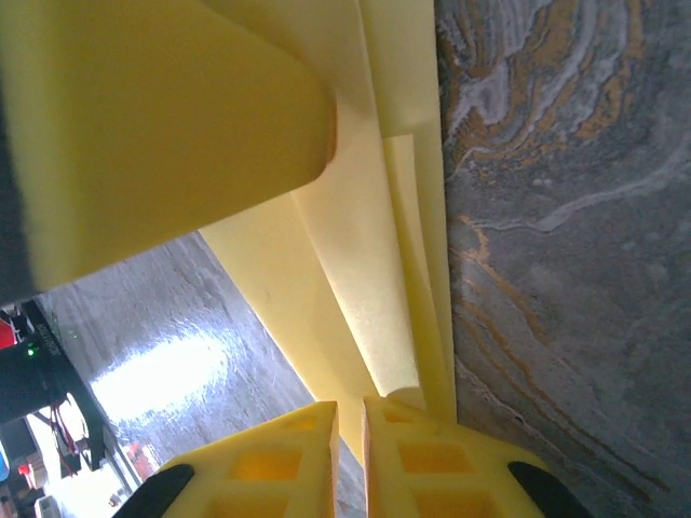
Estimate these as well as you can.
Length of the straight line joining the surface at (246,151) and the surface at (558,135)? 4.5 centimeters.
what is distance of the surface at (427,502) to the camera 5.7 centimeters.
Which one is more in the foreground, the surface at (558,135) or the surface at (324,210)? The surface at (558,135).
